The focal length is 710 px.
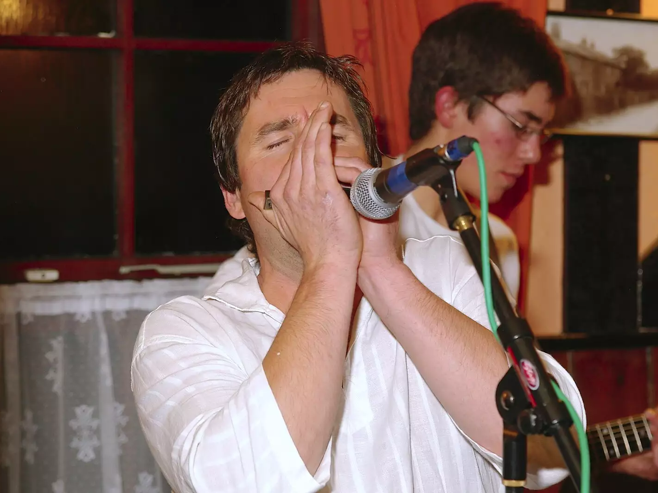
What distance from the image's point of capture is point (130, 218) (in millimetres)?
2661

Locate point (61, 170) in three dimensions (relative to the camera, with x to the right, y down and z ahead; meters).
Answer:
(-1.00, -0.28, 2.62)

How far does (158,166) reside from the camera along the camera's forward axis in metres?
2.73

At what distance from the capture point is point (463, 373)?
117cm

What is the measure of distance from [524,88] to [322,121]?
153 cm

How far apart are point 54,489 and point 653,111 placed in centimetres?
268

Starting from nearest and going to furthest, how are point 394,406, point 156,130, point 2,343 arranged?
1. point 394,406
2. point 2,343
3. point 156,130

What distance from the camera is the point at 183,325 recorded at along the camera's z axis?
4.26ft

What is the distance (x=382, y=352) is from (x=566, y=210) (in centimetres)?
174

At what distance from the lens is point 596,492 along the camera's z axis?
750 millimetres

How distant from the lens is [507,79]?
96.0 inches

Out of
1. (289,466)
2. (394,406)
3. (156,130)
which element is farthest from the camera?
(156,130)

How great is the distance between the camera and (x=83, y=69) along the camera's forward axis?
2614 mm

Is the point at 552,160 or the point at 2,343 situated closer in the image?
the point at 2,343

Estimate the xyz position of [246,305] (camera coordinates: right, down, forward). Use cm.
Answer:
(-17, 12, 145)

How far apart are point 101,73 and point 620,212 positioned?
2144 millimetres

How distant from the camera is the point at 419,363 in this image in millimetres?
1203

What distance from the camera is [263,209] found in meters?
1.27

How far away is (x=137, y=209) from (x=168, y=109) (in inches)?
16.0

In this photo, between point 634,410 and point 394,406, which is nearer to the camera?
point 394,406

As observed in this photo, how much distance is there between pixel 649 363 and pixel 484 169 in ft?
8.07

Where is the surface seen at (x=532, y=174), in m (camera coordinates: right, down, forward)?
(0.78, -0.28, 2.71)

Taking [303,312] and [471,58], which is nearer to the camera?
[303,312]
